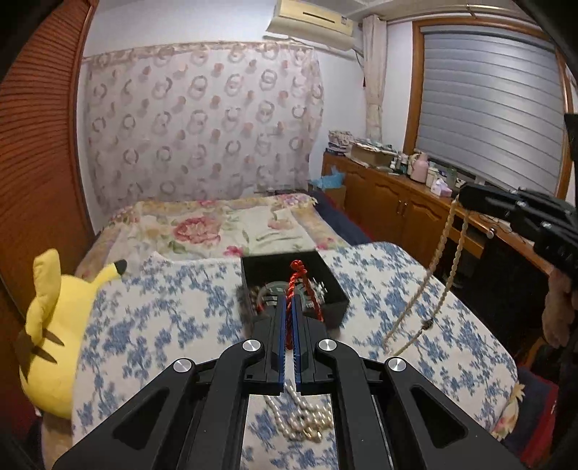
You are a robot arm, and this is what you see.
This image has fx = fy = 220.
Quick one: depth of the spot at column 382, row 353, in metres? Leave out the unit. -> 0.27
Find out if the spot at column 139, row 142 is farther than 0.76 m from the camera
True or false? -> True
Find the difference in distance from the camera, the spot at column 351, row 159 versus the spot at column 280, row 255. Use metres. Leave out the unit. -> 1.56
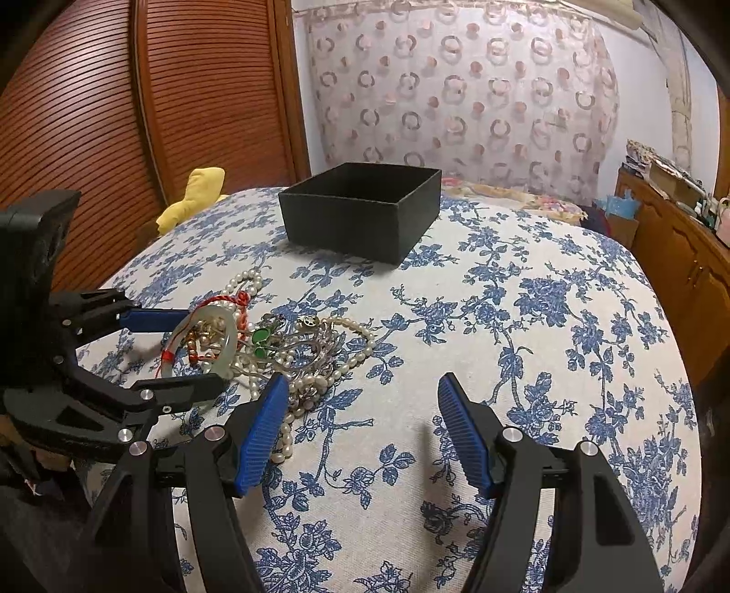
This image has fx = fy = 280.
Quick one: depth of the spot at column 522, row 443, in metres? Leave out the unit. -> 0.07
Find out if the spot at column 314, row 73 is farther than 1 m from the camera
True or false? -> True
